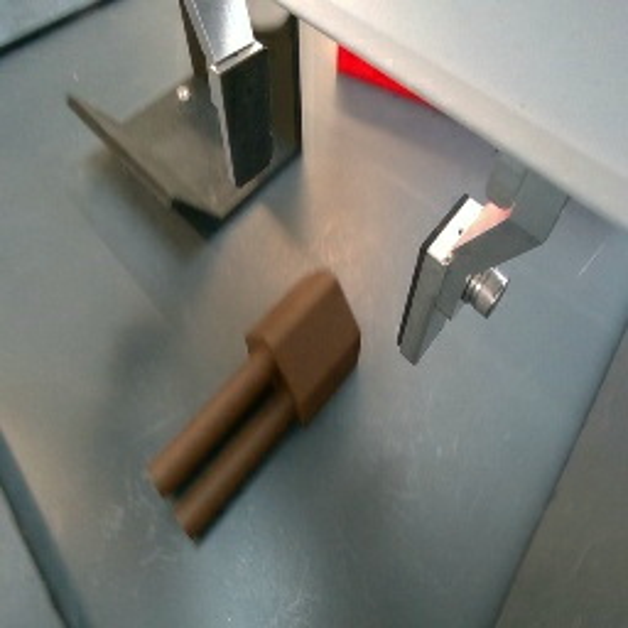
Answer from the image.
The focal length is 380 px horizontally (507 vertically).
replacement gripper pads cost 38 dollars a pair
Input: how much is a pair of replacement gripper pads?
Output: 38 dollars
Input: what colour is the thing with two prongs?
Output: it's brown.
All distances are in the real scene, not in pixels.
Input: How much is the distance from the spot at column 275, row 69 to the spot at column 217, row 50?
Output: It's about 12.9 cm.
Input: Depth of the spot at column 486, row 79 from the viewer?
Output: 6.8 cm or so.
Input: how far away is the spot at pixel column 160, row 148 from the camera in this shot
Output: Around 27.4 cm.
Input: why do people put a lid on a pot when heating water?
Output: it keeps the heat in so the water boils faster.
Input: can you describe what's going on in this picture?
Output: a gripper with two metal fingers is hovering over a smooth grey surface. a plug-shaped object with two round prongs lies below it, and there's an angled metal bracket near the top left. a bit of something red peeks out at the top.
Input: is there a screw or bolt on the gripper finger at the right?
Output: yes, there's a shiny metal one sticking out of it.
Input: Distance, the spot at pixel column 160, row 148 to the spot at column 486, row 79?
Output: About 25.4 cm.
